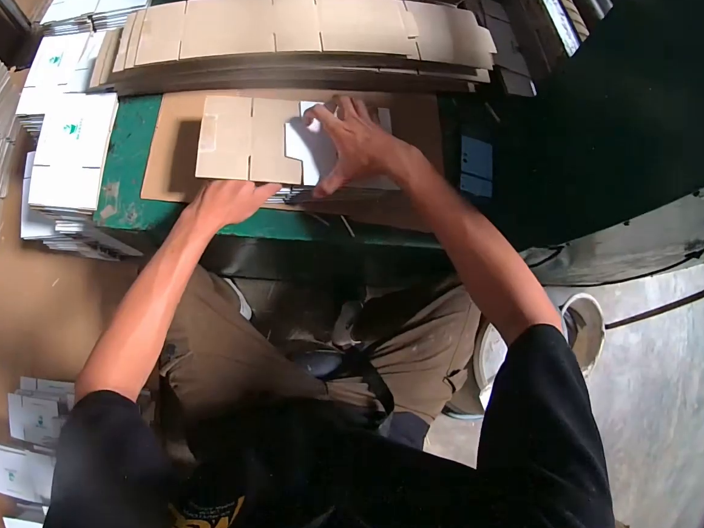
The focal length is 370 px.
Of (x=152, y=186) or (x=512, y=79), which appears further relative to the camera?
(x=512, y=79)

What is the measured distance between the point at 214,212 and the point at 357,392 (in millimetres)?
376

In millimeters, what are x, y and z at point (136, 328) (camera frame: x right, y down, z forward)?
(-226, 75, 347)

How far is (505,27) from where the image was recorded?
63.4 centimetres

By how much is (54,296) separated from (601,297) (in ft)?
7.393

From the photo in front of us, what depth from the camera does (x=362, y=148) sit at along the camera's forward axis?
0.454 m

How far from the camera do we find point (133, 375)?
343 mm

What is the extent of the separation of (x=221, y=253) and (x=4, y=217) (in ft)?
3.028

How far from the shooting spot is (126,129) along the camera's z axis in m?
0.542

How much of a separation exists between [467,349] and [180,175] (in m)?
0.618

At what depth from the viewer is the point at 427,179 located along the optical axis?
41.4 cm

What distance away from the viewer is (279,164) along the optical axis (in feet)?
1.638

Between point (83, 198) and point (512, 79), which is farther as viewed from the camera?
point (512, 79)

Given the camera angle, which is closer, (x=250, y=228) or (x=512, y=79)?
(x=250, y=228)

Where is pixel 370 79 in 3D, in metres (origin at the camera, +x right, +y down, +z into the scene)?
(0.042, -0.303, 0.569)

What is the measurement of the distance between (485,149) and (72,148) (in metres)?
0.746

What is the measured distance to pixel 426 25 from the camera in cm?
54.6

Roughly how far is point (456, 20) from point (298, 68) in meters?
0.329

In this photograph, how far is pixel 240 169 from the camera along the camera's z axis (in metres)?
0.479

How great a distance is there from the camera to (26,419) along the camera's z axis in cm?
69.5

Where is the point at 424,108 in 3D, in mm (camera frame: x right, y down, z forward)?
(142, -276, 629)
